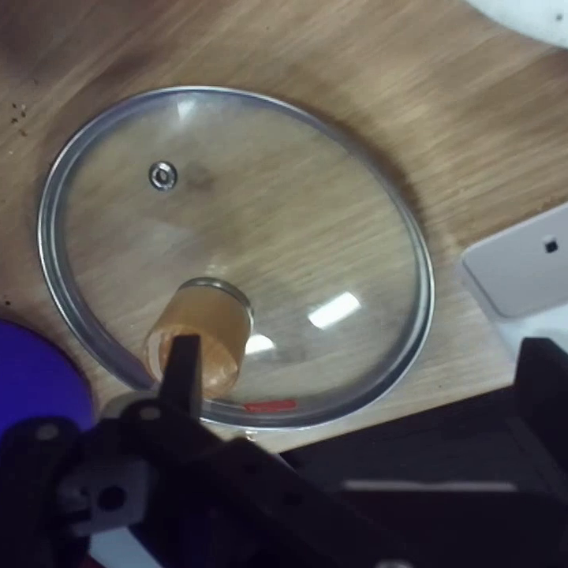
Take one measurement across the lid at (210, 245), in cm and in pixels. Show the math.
Real size ≈ 16.8 cm
Opposite edges: (48, 176), (425, 338)
Size in the image = √((425 - 48)² + (338 - 176)²) = 410 px
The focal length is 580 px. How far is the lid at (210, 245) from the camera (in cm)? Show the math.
Distance = focal length × real size / size in the image = 580 × 16.8 / 410 = 23.8 cm
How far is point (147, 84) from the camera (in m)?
0.211
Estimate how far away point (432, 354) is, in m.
0.248
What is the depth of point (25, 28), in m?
0.211
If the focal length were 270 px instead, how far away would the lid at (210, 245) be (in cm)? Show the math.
Distance = focal length × real size / size in the image = 270 × 16.8 / 410 = 11.1 cm
